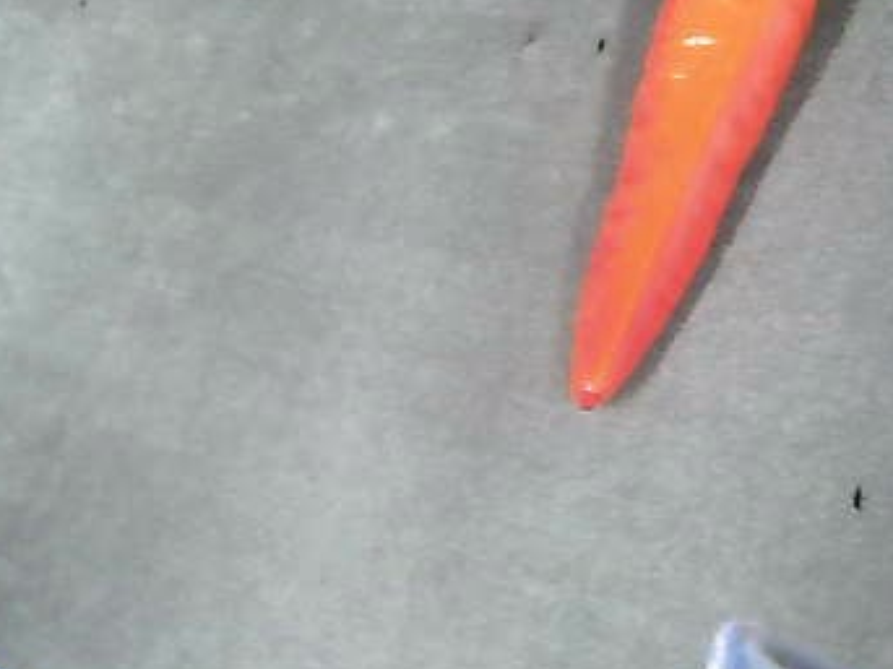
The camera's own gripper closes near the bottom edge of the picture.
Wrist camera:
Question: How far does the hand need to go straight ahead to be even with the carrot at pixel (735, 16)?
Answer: 227 millimetres

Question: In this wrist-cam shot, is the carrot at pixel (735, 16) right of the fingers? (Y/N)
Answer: Y

